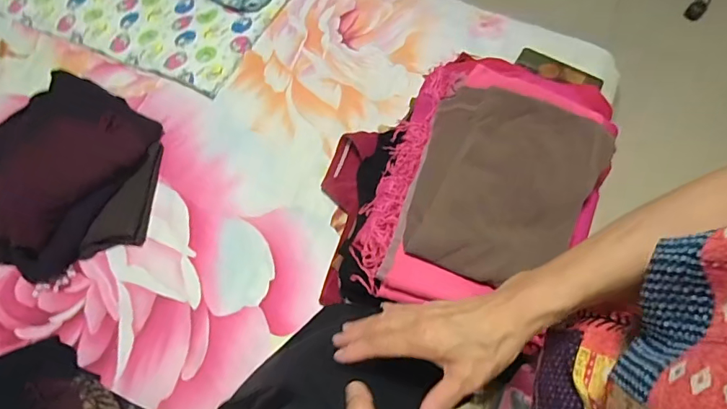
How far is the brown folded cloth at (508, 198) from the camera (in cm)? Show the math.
Endpoints: (537, 97), (475, 281)
Physical size ≈ 24.6 cm
Size in pixels = √((537 − 475)² + (281 − 97)²) = 194 px
Focal length ≈ 470 px
Distance from the camera = focal length × physical size ÷ size in pixels = 470 × 24.6 ÷ 194 = 59.6 cm
